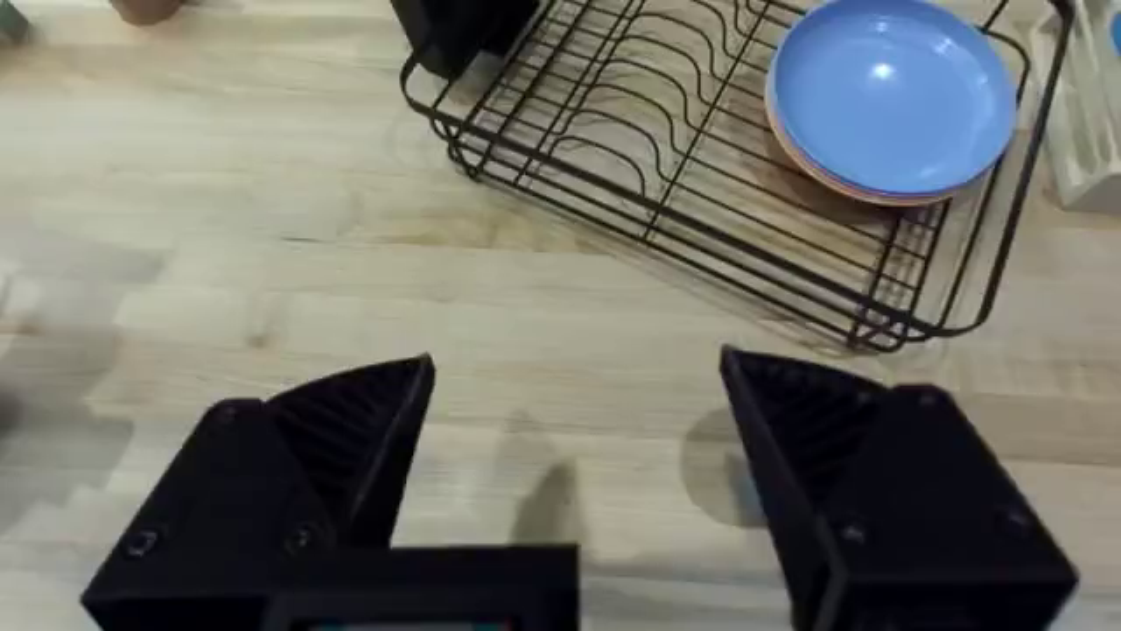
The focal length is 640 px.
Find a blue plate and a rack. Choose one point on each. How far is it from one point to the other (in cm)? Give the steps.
Blue plate: pixel (894, 88), depth: about 50.0 cm
Rack: pixel (701, 160), depth: about 51.4 cm
Gap across the image: about 15.7 cm
Depth gap = 51.4 - 50.0 = 1.4 cm
Straight-line distance = sqrt(gap across the image^2 + depth gap^2) = sqrt(15.7^2 + 1.4^2) = 15.8 cm
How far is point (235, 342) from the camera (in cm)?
46.6
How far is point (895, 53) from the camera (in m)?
0.506
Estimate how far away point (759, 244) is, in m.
0.488
